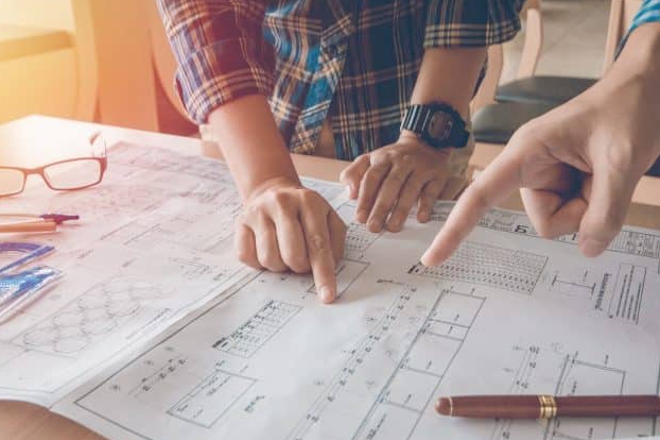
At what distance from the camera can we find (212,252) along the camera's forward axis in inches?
22.3

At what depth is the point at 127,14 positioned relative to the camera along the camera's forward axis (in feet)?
6.70

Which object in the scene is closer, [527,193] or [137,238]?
[527,193]

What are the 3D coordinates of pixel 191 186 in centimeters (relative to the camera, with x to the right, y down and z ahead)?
(-16, -4, 73)

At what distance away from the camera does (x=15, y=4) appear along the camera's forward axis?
1.97 metres

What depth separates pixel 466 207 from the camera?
0.40 m

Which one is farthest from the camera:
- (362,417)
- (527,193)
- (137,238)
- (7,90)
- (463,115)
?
(7,90)

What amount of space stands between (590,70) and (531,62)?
6.41 ft

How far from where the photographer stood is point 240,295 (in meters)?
0.49

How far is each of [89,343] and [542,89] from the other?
145cm

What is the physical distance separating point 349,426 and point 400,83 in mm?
592

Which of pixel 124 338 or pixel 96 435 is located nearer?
pixel 96 435

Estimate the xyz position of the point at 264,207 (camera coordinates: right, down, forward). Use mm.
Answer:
(-58, -11, 564)

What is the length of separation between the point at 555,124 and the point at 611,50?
1403mm

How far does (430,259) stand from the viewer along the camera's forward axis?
0.42 metres

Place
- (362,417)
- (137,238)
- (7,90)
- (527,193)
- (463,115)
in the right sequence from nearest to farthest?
(362,417), (527,193), (137,238), (463,115), (7,90)

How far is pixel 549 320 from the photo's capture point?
1.46 feet

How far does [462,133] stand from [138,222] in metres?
0.38

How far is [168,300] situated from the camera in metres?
0.48

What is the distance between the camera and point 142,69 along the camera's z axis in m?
2.13

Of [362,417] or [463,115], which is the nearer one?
[362,417]

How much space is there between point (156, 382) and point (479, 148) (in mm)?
1076

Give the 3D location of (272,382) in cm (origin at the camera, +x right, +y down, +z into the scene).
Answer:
(-3, 10, 38)
